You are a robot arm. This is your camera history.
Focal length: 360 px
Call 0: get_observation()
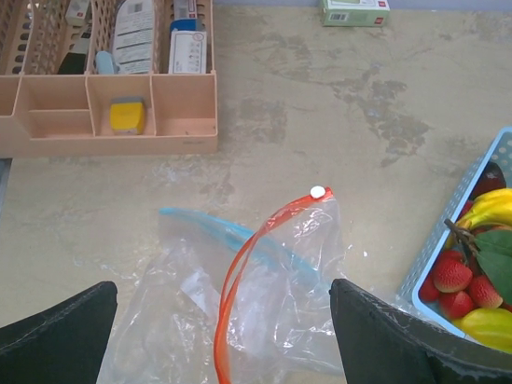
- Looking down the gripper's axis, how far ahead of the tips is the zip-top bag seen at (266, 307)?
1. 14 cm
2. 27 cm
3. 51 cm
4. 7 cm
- 1
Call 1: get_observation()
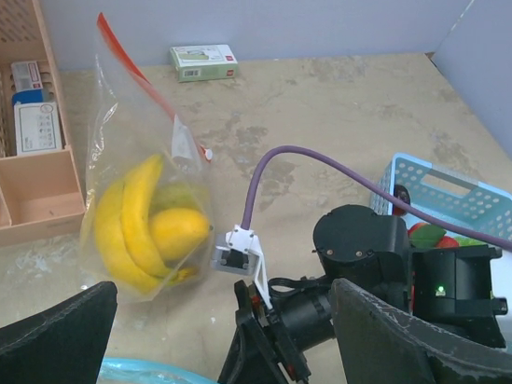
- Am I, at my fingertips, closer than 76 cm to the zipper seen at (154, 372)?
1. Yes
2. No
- 1
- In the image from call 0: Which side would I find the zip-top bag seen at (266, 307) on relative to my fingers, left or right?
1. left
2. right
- 2
